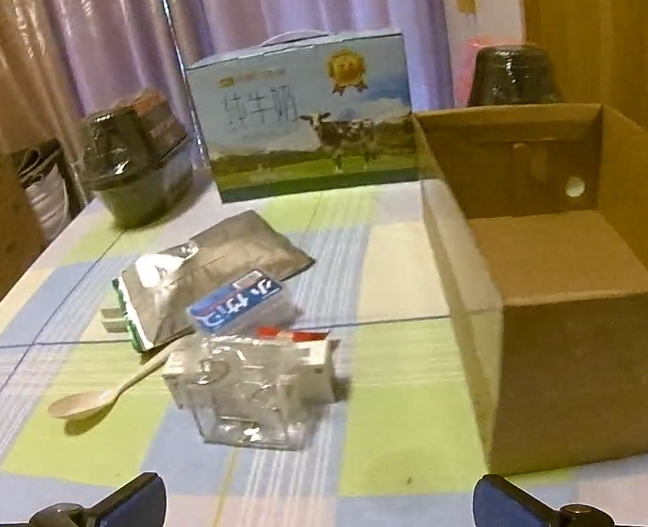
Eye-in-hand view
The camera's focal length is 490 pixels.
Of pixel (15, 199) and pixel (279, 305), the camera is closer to pixel (279, 305).
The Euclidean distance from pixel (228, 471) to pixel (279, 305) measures 0.16 m.
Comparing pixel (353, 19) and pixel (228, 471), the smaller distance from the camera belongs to pixel (228, 471).
